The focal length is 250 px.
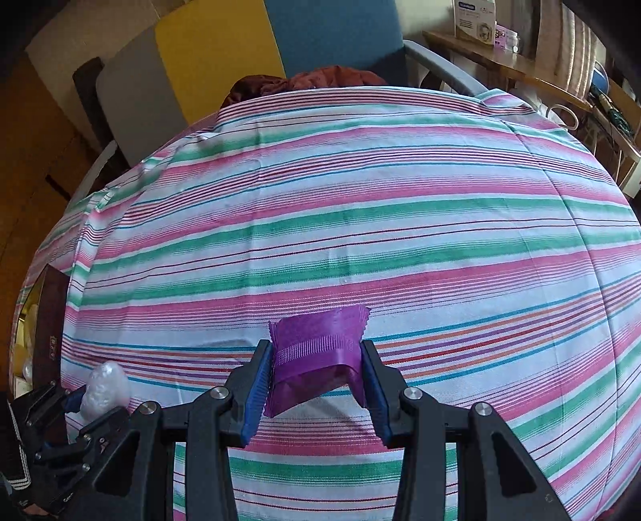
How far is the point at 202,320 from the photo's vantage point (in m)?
0.18

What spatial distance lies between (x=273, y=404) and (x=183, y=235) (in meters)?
0.19

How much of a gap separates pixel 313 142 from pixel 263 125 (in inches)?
2.90

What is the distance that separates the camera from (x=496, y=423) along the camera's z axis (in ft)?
0.18

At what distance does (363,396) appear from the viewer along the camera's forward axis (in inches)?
3.99

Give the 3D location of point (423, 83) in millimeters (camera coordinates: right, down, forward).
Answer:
(478, -869, 748)

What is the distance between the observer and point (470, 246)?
0.16 m

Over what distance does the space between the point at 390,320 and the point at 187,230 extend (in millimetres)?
205

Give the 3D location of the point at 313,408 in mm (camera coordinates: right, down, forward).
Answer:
(-1, 78, 136)

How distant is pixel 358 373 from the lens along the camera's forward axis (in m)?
0.10

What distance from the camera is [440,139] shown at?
8.36 inches

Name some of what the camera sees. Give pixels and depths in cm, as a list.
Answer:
- dark red cloth (304, 81): 33.0 cm
- small purple packet (316, 353): 10.0 cm

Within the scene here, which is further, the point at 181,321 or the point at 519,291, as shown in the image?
the point at 181,321

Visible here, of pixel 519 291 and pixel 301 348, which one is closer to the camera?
pixel 301 348

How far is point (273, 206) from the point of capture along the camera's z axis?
210 mm

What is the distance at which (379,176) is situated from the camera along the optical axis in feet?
0.66

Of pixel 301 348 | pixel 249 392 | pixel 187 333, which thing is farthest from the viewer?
pixel 187 333

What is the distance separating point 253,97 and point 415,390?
54.8cm
